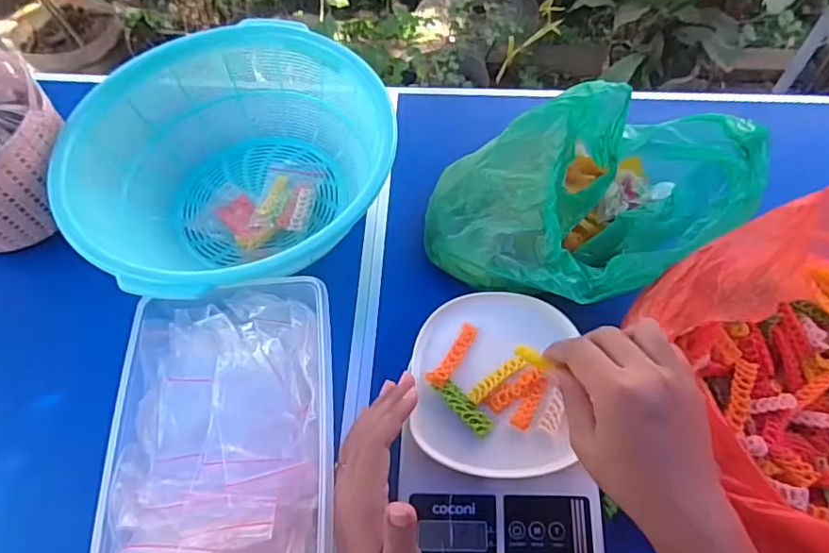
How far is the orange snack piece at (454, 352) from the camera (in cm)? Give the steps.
Edge pixels: (475, 326), (431, 385)
Real span ≈ 6.2 cm
Span in pixels = √((475 − 431)² + (385 − 326)²) = 74 px
Focal length ≈ 530 px
Distance from the camera = focal length × real span ÷ span in pixels = 530 × 6.2 ÷ 74 = 44.4 cm
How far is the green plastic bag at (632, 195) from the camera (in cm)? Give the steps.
Edge pixels: (469, 286), (734, 117)
Real span ≈ 28.5 cm
Span in pixels = √((734 − 469)² + (286 − 117)²) = 314 px
Distance from the camera = focal length × real span ÷ span in pixels = 530 × 28.5 ÷ 314 = 48.1 cm
